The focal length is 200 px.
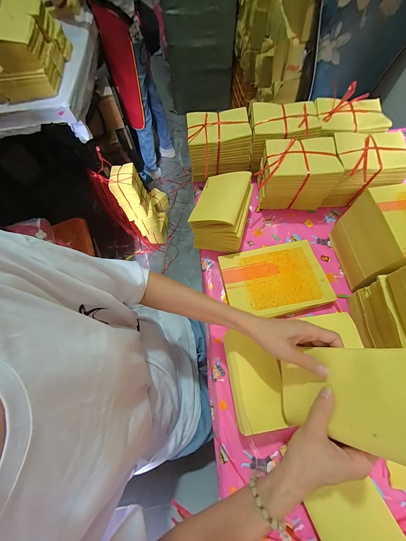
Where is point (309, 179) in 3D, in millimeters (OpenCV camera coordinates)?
(247, -210, 464)

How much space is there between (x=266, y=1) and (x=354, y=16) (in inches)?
22.16

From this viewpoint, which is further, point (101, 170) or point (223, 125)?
point (101, 170)

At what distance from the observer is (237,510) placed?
0.824 ft

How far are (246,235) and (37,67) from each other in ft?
2.801

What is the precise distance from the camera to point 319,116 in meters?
0.514

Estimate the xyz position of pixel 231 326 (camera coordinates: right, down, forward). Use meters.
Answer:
(0.046, 0.090, 0.322)

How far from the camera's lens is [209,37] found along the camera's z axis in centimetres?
133.0

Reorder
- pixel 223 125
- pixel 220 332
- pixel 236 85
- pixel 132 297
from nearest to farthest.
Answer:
pixel 132 297, pixel 220 332, pixel 223 125, pixel 236 85

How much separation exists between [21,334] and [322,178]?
1.906 ft

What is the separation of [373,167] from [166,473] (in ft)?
3.375

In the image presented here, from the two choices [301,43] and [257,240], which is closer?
[257,240]

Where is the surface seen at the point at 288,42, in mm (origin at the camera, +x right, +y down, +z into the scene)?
(375, -1001, 881)

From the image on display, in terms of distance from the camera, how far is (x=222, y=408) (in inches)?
15.67

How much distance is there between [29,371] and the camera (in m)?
0.163

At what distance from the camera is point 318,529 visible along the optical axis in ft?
1.014

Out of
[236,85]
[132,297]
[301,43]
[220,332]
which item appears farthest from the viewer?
[236,85]

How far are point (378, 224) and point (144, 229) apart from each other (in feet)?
3.729

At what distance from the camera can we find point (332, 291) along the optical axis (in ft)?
1.478

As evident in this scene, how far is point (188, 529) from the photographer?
26.1 centimetres

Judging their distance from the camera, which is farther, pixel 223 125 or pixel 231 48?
pixel 231 48

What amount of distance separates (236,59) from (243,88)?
0.266 metres

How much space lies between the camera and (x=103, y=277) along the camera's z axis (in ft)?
0.952
